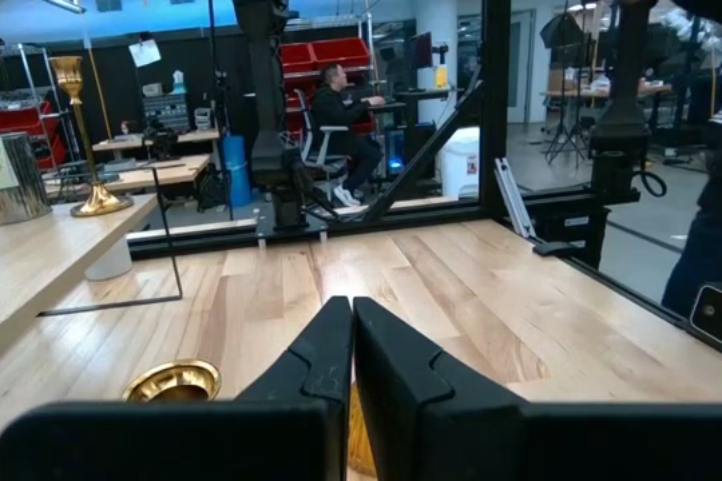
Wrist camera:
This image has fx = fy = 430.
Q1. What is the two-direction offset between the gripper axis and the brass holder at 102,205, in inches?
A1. left 9.5 inches; down 2.6 inches

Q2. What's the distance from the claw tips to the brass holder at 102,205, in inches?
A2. approx. 17.3 inches

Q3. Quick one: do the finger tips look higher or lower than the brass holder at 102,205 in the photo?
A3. lower

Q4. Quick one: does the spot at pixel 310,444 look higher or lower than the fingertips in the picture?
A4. lower

